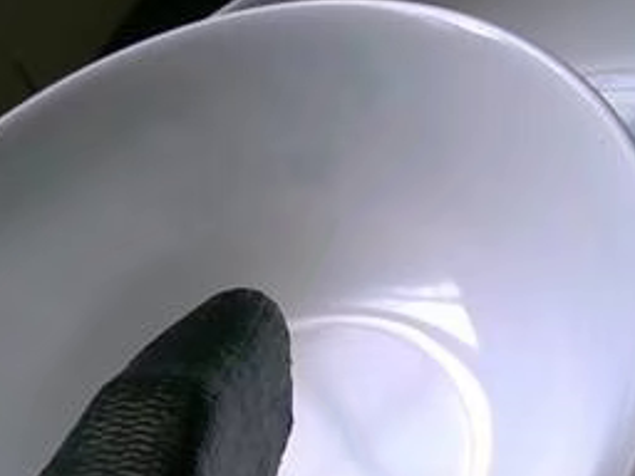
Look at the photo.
> What's the distance from my viewpoint to the white bowl seen at [97, 264]? Answer absent if you can't see it.
0.17 meters.
